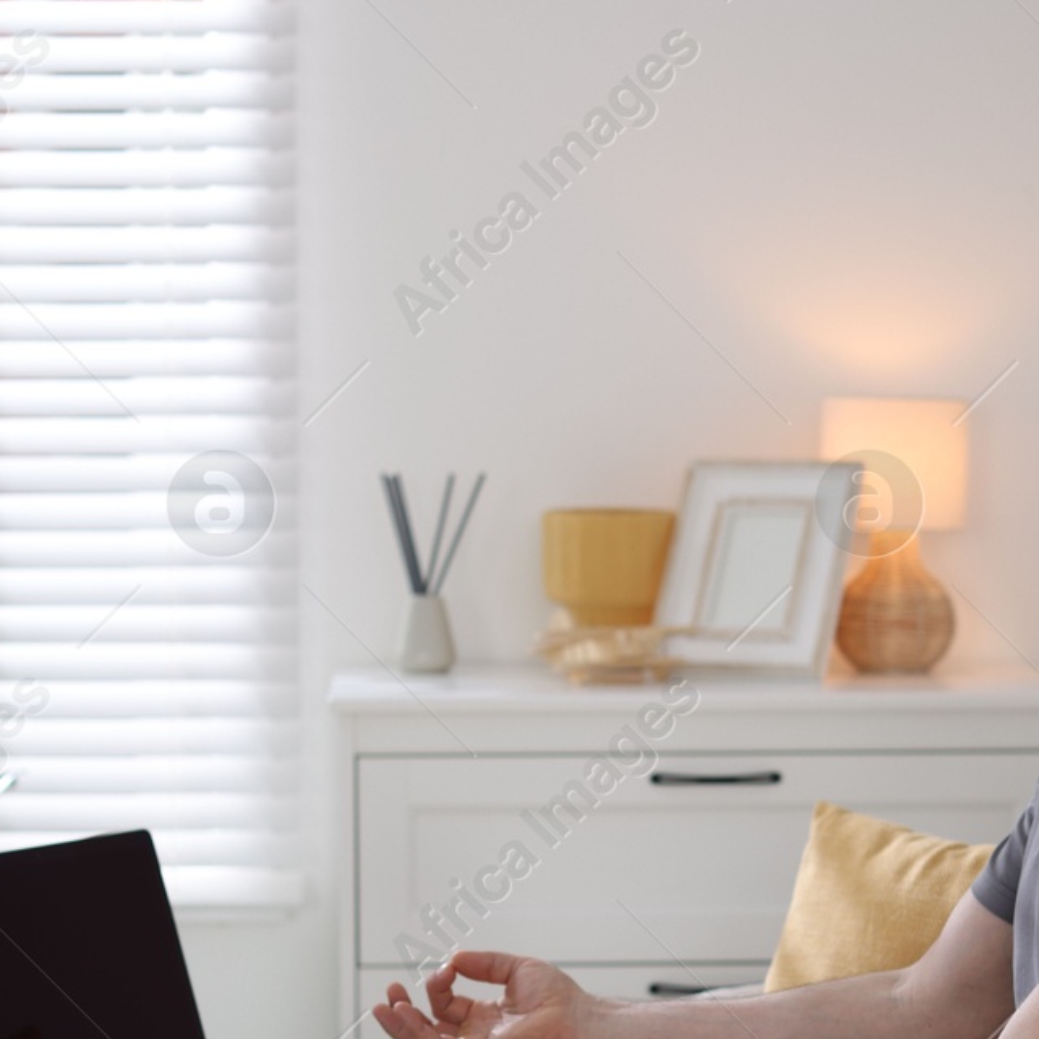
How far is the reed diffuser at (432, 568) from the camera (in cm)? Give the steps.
Edges: (450, 472), (448, 669)
Physical size ≈ 28.1 cm
Size in pixels = √((450 − 448)² + (669 − 472)²) = 197 px
Focal length ≈ 2190 px
Distance = focal length × physical size / size in pixels = 2190 × 28.1 / 197 = 312.4 cm
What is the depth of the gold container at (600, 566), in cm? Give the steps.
Edges: (542, 553), (667, 553)
Physical size ≈ 18.1 cm
Size in pixels = 667 − 542 = 125 px
Distance = focal length × physical size / size in pixels = 2190 × 18.1 / 125 = 317.1 cm
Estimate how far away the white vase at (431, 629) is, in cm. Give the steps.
Edges: (427, 594), (427, 673)
Physical size ≈ 11.4 cm
Size in pixels = 673 − 594 = 79 px
Distance = focal length × physical size / size in pixels = 2190 × 11.4 / 79 = 316.0 cm
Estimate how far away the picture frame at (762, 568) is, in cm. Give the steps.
Edges: (750, 461), (750, 670)
Physical size ≈ 30.0 cm
Size in pixels = 670 − 461 = 209 px
Distance = focal length × physical size / size in pixels = 2190 × 30.0 / 209 = 314.4 cm
